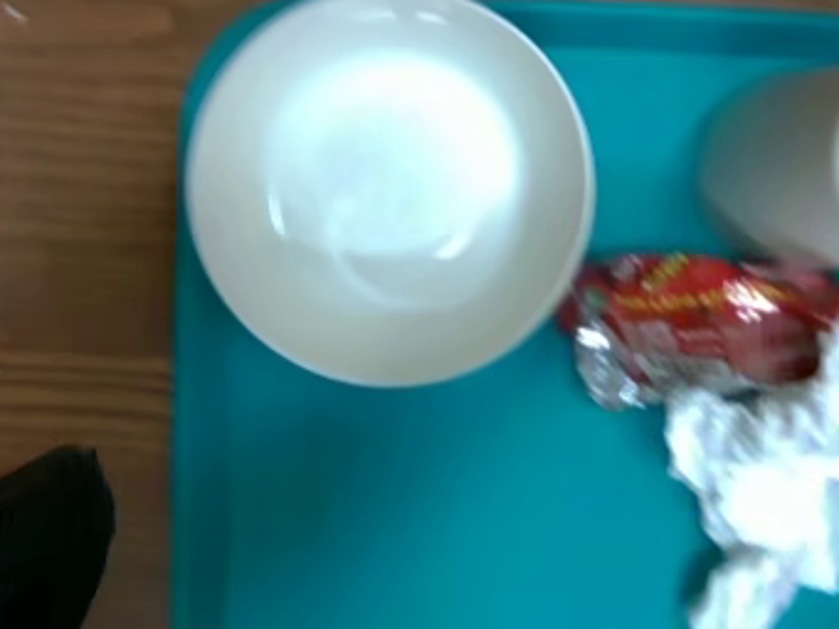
Input: What lateral offset separates the bowl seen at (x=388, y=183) from the gripper's fingertips?
Output: left 3.5 cm
